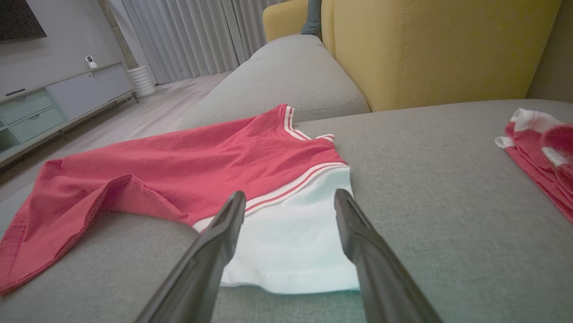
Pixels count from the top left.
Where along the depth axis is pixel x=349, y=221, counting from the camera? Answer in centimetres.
8.5 cm.

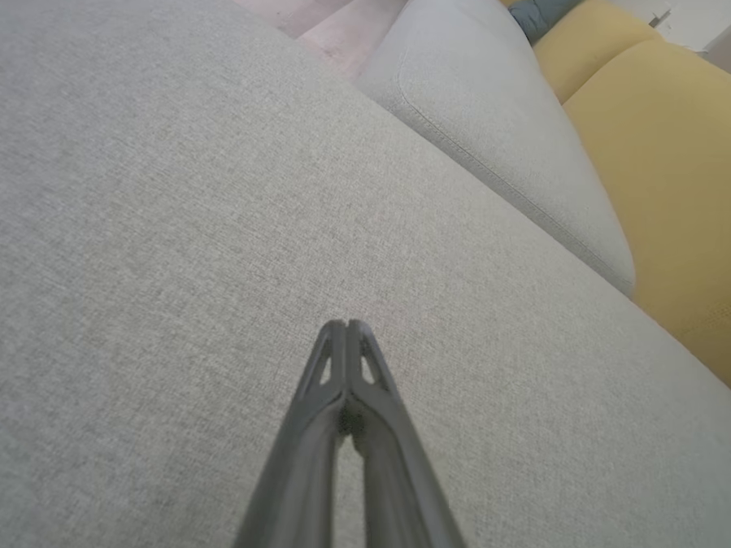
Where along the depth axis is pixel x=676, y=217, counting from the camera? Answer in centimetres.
76.3 cm.

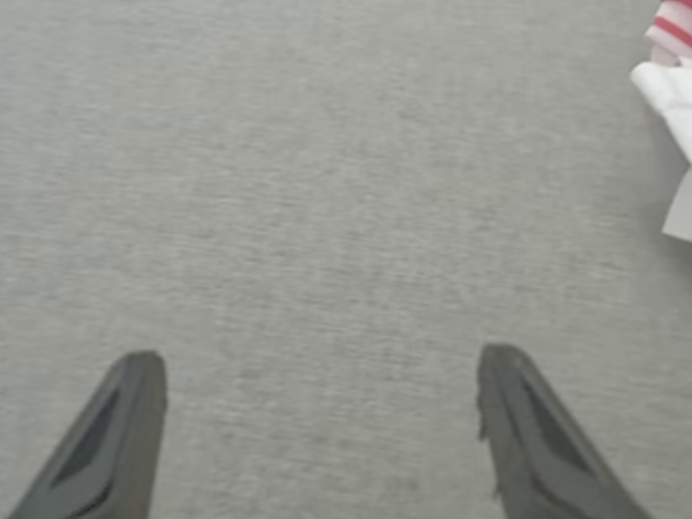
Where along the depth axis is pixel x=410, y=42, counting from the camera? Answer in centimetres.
28.9 cm.

